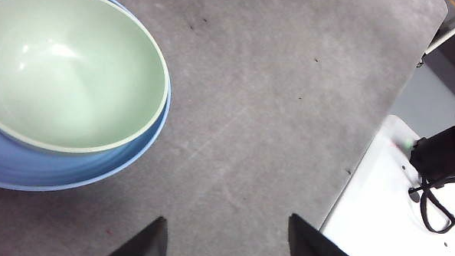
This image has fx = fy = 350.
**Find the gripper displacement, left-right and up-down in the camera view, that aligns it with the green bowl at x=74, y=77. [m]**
left by 0.131 m / up by 0.019 m

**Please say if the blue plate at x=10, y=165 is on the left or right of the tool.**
left

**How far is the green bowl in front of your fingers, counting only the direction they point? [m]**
about 0.190 m

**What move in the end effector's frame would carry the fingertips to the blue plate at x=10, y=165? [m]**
left by 0.143 m / down by 0.023 m / forward by 0.103 m

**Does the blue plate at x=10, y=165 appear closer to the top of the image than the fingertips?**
yes

